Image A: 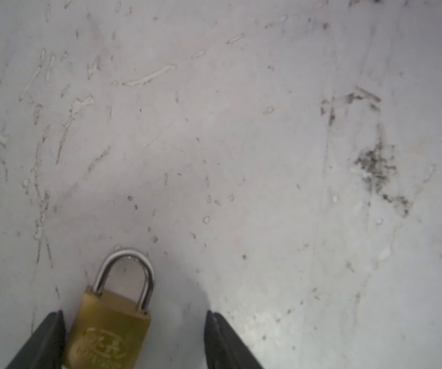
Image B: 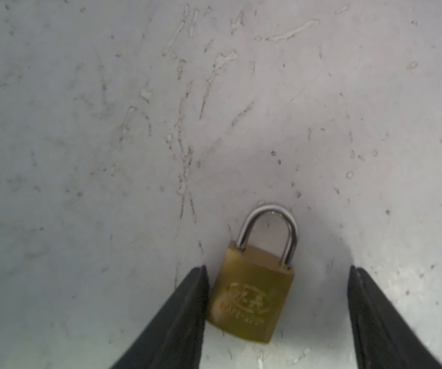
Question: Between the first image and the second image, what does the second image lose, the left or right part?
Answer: right

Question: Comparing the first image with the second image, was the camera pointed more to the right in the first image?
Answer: yes

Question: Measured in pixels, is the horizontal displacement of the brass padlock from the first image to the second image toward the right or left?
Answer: right

